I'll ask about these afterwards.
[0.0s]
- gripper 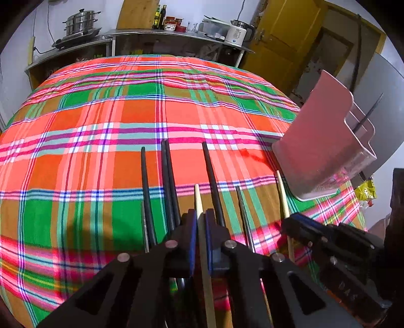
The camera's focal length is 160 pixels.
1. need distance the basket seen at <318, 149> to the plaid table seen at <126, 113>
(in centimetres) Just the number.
22.9
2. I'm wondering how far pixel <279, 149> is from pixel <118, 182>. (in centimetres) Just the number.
20.3
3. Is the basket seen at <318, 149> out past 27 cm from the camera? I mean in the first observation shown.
No
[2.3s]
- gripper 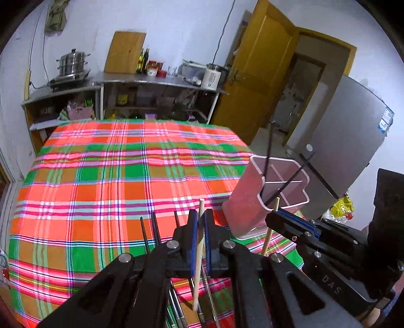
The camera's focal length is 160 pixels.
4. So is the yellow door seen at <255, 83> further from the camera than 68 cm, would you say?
Yes
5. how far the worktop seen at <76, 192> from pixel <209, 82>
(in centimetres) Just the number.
129.4
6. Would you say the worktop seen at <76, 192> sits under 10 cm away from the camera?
No
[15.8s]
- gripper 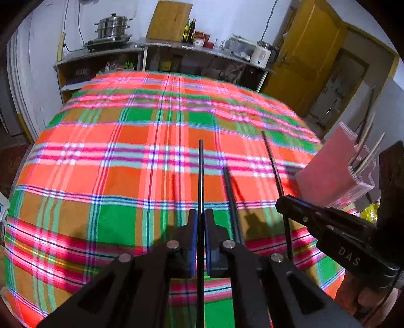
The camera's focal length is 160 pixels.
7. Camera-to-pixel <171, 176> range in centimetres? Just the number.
19.2
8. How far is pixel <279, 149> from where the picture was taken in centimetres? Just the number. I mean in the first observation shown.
19.8
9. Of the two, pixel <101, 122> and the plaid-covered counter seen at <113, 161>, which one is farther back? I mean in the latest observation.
pixel <101, 122>
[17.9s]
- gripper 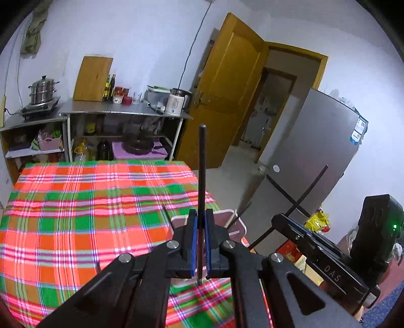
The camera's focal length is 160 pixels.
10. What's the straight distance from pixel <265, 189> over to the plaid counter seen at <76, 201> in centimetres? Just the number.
118.4
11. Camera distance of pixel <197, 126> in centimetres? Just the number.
162.4
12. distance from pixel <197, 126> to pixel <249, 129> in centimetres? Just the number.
235.5
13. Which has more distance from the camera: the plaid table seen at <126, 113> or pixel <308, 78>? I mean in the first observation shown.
pixel <308, 78>
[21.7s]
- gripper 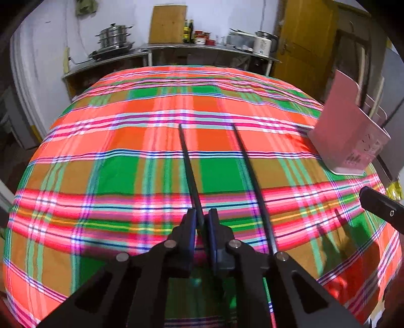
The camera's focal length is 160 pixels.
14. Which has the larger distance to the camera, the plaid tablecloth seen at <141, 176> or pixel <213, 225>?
plaid tablecloth seen at <141, 176>
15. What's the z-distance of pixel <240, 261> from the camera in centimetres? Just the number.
6.5
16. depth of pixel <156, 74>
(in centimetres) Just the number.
36.3
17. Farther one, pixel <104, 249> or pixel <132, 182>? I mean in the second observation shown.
pixel <132, 182>
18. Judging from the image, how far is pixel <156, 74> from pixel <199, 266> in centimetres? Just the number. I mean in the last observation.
45.3
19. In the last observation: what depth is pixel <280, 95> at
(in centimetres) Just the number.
31.5
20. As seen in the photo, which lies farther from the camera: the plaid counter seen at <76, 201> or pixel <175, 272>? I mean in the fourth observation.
plaid counter seen at <76, 201>
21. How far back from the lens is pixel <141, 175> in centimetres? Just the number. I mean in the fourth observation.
54.3
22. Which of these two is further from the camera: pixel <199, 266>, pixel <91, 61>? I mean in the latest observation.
pixel <91, 61>
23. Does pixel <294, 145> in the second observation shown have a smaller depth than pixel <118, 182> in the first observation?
No
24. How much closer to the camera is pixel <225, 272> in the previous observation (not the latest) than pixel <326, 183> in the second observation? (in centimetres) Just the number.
77.1
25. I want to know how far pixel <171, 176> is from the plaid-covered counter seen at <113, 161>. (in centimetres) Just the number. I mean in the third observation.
7.9
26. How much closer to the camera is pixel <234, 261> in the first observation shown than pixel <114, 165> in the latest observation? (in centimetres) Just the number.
7.9
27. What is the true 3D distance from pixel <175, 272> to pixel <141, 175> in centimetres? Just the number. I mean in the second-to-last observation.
51.8
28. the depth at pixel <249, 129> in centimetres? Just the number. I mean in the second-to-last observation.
353.9
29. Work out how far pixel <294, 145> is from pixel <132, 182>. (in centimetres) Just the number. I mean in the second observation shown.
312.7
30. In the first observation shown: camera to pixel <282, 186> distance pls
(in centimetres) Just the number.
16.7
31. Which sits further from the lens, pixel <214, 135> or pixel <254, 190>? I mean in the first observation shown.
pixel <214, 135>
